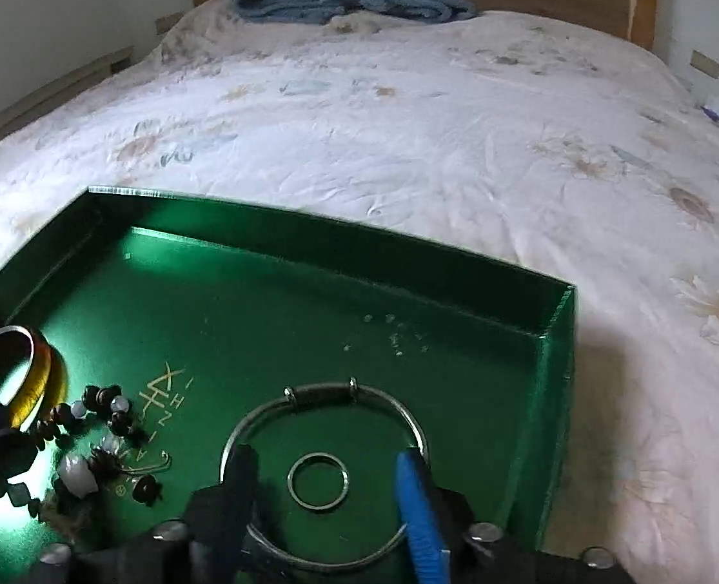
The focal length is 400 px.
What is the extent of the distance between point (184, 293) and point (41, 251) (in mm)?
123

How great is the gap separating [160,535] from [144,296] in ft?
0.51

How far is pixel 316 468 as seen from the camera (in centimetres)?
12.4

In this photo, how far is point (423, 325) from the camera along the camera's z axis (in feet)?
0.56

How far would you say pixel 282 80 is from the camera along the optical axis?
0.54m

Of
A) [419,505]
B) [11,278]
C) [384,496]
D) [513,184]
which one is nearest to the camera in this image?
[419,505]

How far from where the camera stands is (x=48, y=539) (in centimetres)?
9.7

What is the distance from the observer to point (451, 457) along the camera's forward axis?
12.8 cm

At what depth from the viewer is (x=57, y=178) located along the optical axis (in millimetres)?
366

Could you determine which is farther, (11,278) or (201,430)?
(11,278)

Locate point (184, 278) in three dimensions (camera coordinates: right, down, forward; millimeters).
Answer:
(-93, -9, 199)

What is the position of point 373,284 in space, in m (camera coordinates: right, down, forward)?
(0.006, -0.003, 0.185)

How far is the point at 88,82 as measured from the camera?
1.33 meters

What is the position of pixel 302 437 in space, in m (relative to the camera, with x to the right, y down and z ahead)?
(-0.020, 0.051, 0.133)

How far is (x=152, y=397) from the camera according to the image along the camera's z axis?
14.6 centimetres

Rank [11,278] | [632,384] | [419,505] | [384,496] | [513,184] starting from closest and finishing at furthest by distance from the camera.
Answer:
1. [419,505]
2. [384,496]
3. [632,384]
4. [11,278]
5. [513,184]

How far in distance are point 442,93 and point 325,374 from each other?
0.42 meters

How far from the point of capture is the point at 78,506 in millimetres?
108

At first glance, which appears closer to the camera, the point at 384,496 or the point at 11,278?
the point at 384,496

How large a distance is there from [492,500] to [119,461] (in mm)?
140

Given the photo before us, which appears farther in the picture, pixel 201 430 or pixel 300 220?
pixel 300 220

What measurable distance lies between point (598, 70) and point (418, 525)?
1.08 metres

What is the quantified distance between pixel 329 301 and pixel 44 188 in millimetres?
414
